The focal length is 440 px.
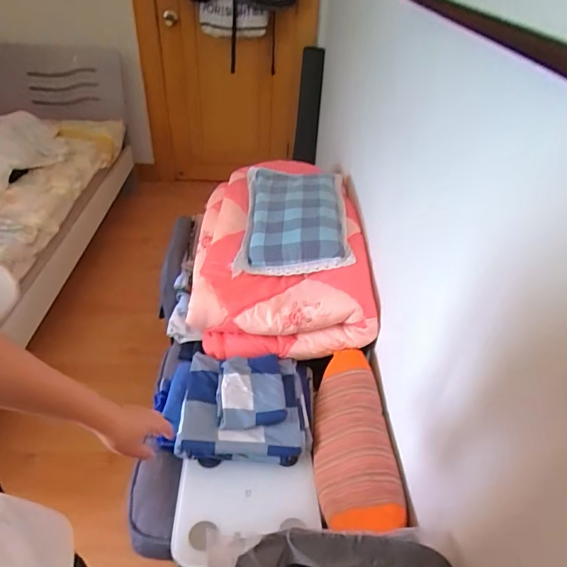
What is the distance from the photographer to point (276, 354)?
1.218 meters

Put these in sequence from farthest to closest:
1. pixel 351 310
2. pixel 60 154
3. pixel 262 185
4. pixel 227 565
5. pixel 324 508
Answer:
pixel 60 154
pixel 262 185
pixel 351 310
pixel 324 508
pixel 227 565

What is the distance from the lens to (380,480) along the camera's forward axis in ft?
2.955

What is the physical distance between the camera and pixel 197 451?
3.238 ft

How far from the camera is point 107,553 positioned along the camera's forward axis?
123.6 cm

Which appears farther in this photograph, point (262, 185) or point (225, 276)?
point (262, 185)

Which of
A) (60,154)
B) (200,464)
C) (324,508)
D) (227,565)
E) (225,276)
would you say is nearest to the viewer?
(227,565)

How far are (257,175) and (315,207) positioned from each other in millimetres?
334

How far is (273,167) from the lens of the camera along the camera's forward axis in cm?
172.4

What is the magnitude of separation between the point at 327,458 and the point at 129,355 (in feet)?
4.199

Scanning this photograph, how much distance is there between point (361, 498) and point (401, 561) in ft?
0.879

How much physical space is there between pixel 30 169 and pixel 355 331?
1804mm

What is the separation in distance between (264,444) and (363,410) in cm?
24.9

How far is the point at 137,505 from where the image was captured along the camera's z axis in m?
0.938

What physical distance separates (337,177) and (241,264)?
0.628m

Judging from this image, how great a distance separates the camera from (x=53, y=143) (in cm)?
233.1

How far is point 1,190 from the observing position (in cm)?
195.6

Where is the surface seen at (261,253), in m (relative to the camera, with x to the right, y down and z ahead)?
(-0.064, -0.089, 1.300)

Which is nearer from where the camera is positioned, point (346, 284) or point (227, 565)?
point (227, 565)

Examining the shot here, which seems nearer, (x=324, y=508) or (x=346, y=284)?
(x=324, y=508)

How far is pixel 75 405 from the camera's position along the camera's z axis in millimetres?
509

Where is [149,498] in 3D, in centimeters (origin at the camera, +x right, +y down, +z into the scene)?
(-28.7, 46.3, 94.8)

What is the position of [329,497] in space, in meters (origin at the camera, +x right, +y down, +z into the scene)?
(0.097, 0.445, 0.919)
